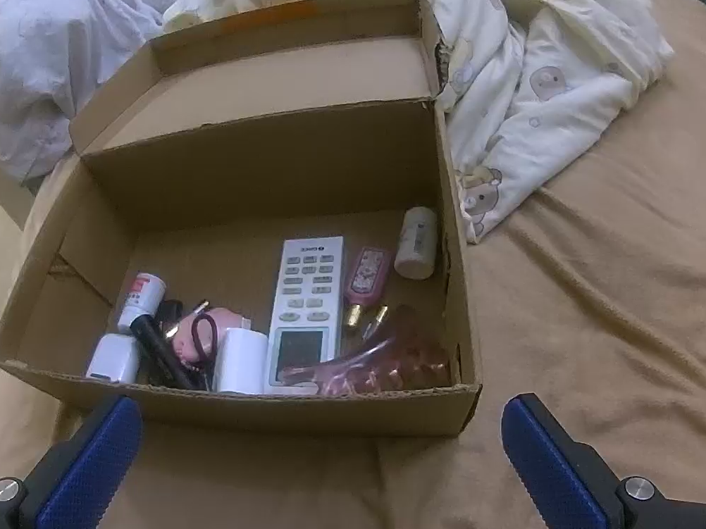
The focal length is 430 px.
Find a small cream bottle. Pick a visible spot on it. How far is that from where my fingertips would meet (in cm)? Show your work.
Where the fingertips would meet: pixel (329, 393), depth ≈ 12.9 cm
Small cream bottle: pixel (417, 242), depth ≈ 29.1 cm
Forward = object depth − fingertip depth = 29.1 − 12.9 = 16.2 cm
Right of the fingertips ≈ 6.1 cm
Down from the fingertips ≈ -5.8 cm
Straight-line distance = √(forward² + right² + down²) = √(16.2² + 6.1² + (-5.8)²) = 18.3 cm
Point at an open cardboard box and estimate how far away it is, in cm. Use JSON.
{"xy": [258, 410], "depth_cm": 19.3}
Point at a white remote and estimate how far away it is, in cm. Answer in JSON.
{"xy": [306, 308], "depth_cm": 28.6}
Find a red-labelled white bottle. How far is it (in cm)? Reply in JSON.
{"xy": [144, 299], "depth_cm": 31.7}
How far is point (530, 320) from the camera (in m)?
0.268
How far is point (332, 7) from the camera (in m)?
0.371
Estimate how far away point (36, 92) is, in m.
0.462
